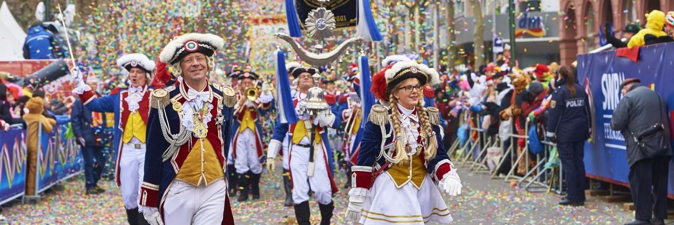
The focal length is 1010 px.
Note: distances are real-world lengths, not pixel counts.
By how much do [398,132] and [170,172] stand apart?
1.52 m

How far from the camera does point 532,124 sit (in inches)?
577

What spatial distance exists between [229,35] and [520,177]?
239 inches

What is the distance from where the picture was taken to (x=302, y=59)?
10916 millimetres

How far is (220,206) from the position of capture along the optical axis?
648cm

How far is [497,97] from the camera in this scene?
1667 centimetres

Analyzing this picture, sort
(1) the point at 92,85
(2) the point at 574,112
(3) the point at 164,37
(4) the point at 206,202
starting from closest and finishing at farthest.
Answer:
(4) the point at 206,202 → (2) the point at 574,112 → (1) the point at 92,85 → (3) the point at 164,37

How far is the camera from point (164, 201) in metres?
6.40

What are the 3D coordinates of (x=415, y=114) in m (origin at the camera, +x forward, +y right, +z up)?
(6.96, 0.54, -0.01)

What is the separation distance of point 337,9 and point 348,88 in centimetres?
500

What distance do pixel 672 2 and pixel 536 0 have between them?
1101 centimetres

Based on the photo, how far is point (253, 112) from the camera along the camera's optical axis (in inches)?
576

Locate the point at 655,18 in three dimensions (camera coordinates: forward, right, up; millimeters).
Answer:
(11003, 3459, 1024)

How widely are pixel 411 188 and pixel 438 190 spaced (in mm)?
281

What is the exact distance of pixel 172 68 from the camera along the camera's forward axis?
22.1 feet

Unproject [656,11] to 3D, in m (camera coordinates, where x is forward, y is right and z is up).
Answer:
(11.06, 3.49, 1.10)

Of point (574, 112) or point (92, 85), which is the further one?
point (92, 85)

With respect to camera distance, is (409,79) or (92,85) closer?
(409,79)

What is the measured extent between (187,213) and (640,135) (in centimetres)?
550

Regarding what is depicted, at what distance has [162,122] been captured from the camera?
6.40m

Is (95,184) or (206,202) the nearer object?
(206,202)

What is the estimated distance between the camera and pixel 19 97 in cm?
1541

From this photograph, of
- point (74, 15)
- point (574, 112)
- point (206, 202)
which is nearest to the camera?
point (206, 202)
